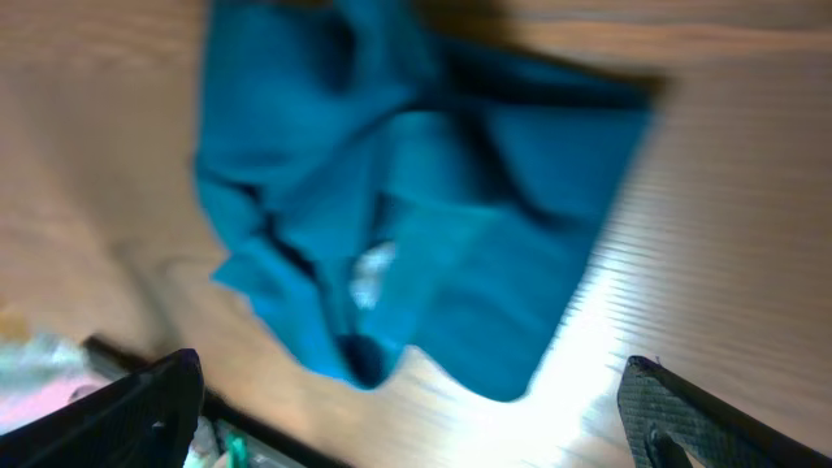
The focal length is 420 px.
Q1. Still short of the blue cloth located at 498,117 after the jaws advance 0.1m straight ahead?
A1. Yep.

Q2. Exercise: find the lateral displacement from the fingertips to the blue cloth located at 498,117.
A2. Right by 0.041m.

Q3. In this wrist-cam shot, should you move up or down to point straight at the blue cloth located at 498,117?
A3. Up.

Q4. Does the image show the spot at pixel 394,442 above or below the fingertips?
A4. Below.

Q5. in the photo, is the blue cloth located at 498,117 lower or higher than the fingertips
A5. Higher.

